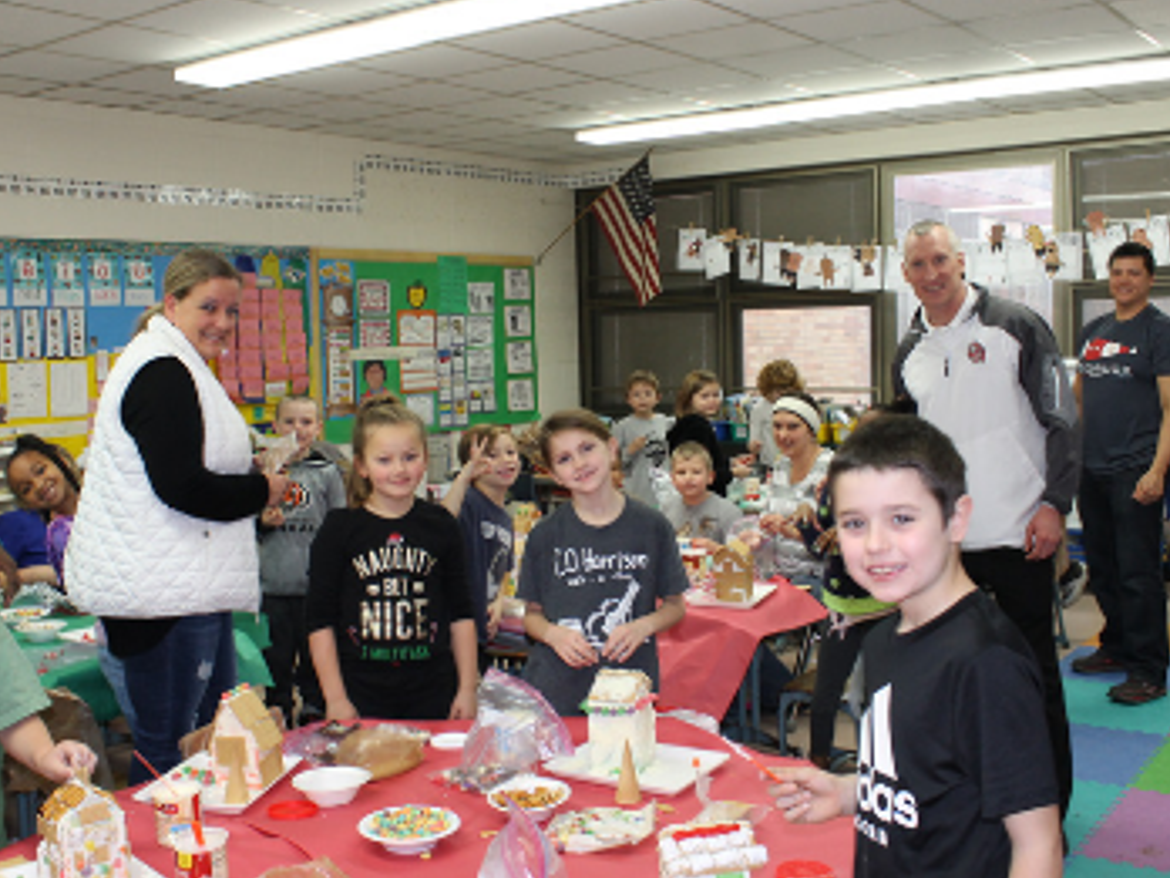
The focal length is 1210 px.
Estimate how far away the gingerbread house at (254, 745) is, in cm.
218.8
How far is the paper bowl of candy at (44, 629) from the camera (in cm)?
390.4
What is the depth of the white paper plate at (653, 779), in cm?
226.6
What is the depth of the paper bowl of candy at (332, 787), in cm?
216.6
